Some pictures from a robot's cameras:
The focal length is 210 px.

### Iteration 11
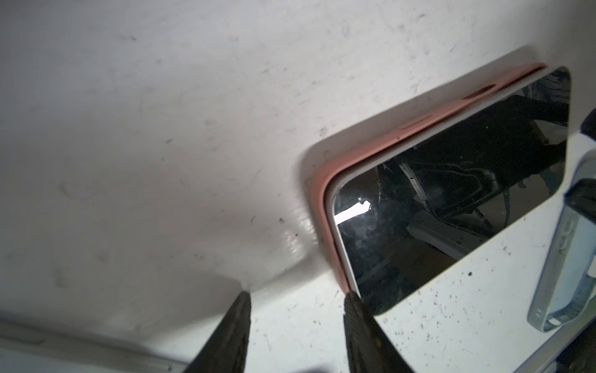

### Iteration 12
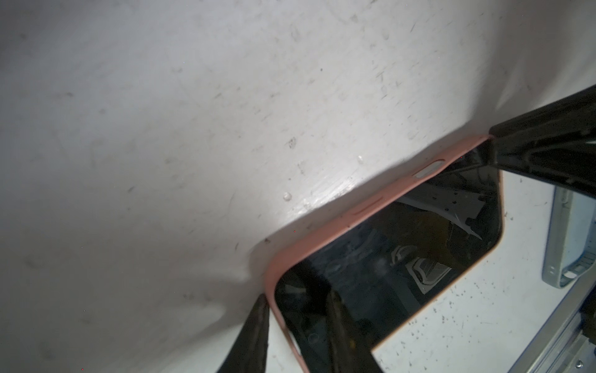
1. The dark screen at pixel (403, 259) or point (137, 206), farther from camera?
dark screen at pixel (403, 259)
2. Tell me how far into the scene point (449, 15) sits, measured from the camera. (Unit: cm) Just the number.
8.9
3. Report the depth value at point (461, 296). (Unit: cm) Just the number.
14.6
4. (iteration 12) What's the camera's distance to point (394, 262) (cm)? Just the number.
10.4
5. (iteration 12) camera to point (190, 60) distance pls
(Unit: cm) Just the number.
6.2
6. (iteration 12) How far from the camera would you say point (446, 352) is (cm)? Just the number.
15.5
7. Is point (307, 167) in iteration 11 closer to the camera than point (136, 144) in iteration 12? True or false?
false
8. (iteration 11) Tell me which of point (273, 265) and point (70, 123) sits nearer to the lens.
point (70, 123)
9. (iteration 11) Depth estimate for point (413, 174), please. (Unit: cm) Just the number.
9.2
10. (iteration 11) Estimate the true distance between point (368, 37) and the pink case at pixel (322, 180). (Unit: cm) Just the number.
5.7
